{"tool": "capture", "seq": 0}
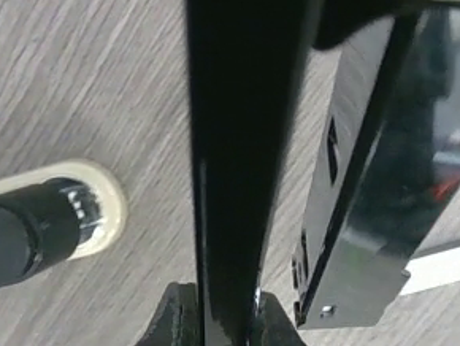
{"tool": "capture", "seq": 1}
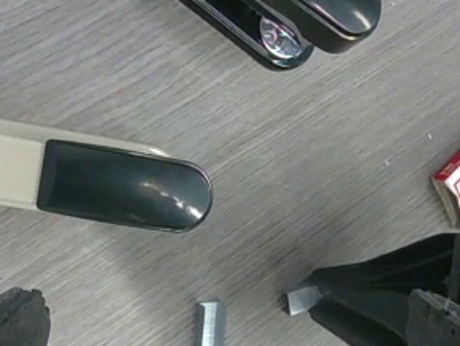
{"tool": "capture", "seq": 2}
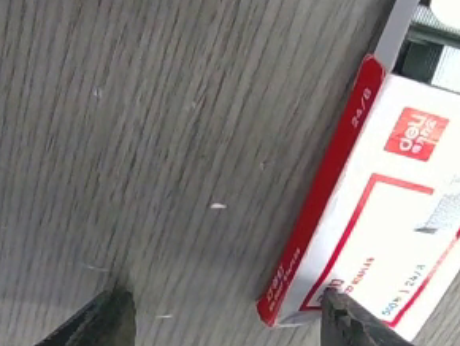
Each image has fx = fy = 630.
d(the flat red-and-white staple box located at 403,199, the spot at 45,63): 7.6 cm
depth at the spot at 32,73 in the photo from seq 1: 26.2 cm
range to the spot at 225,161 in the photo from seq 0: 6.3 cm
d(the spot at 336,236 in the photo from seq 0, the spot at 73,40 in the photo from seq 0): 16.0 cm
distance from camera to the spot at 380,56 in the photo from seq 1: 34.2 cm
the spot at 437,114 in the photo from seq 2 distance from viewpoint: 12.0 cm
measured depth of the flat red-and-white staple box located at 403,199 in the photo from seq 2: 13.0 cm
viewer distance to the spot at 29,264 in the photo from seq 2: 14.1 cm
